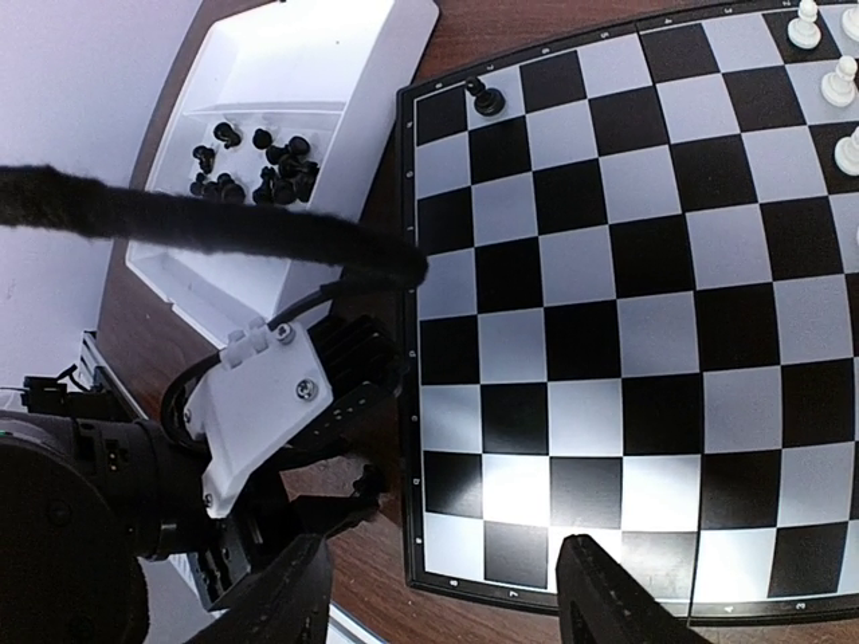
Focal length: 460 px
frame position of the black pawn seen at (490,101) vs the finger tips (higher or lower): Higher
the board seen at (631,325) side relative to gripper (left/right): Right
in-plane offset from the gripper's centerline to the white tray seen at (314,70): Left 4in and up 6in
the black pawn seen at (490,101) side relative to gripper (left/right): Right
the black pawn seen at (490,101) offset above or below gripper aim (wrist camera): Up 4in
